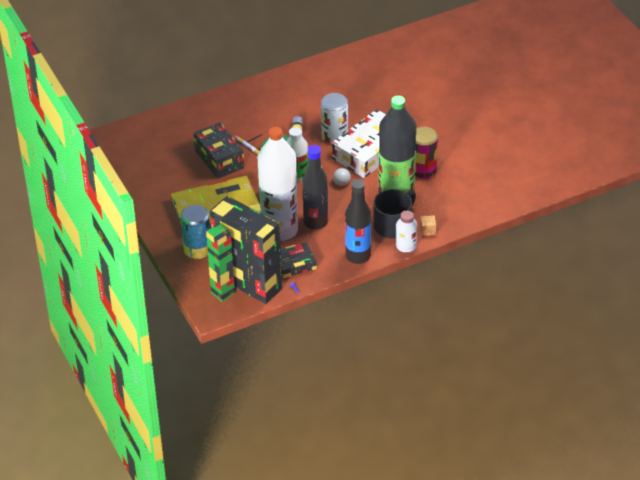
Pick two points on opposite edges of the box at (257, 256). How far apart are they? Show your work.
True span ≈ 24.6 cm
Endpoints: (235, 200), (273, 296)
Span in pixels = √((273 - 235)² + (296 - 200)²) = 103 px
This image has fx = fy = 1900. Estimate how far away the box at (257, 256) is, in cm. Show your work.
Distance from the camera = focal length · true span / span in pixels = 1900 · 24.6 / 103 = 453.8 cm
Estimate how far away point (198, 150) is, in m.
4.735
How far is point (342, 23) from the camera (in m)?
6.191
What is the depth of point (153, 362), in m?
5.167
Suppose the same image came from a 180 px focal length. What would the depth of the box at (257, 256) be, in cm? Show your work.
Distance from the camera = focal length · true span / span in pixels = 180 · 24.6 / 103 = 43.0 cm
